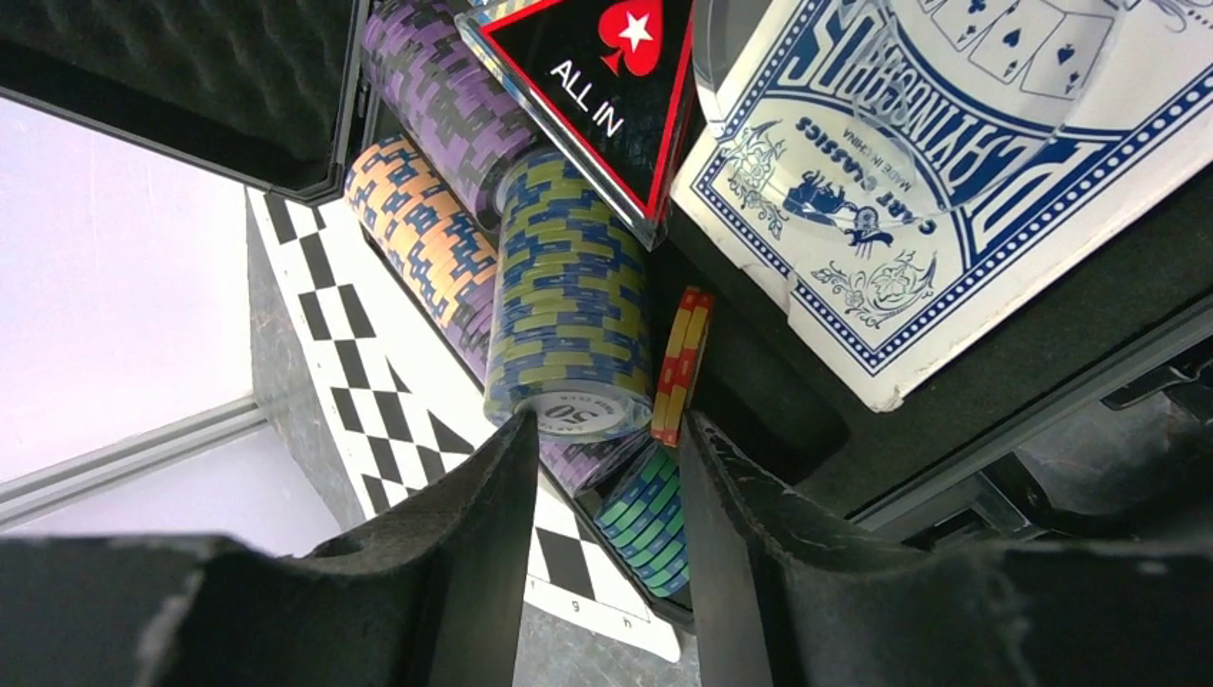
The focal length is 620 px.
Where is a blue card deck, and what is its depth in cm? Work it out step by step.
Pixel: (917, 215)
Edges: (678, 205), (1153, 205)
Span in the image = 1153 - 678 = 475 px
Real span ≈ 8.0 cm
Distance = focal length · real span / span in the image = 620 · 8.0 / 475 = 10.4 cm
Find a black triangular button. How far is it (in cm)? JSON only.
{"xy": [608, 80], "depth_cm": 13.2}
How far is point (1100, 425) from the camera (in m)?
0.148
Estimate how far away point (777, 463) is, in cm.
15.4
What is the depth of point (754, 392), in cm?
15.1
